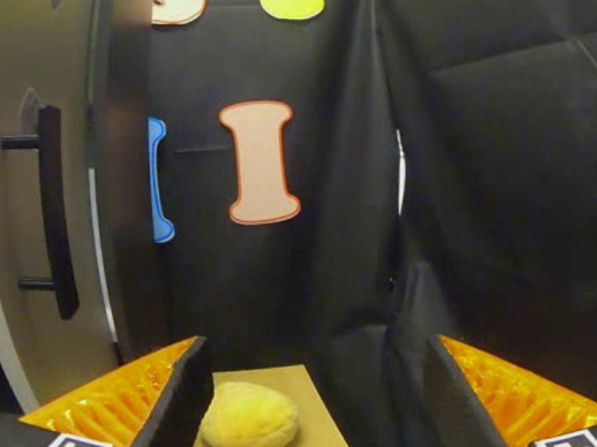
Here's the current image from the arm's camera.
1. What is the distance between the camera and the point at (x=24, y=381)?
approximately 19.8 cm
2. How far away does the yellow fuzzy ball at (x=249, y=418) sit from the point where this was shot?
approximately 56.4 cm
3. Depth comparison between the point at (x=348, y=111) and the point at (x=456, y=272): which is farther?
the point at (x=348, y=111)
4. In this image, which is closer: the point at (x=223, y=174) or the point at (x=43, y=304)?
the point at (x=43, y=304)
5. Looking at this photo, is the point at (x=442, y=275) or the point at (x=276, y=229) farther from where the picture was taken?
the point at (x=276, y=229)
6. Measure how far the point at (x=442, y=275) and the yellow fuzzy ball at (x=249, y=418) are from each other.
approximately 45.3 cm
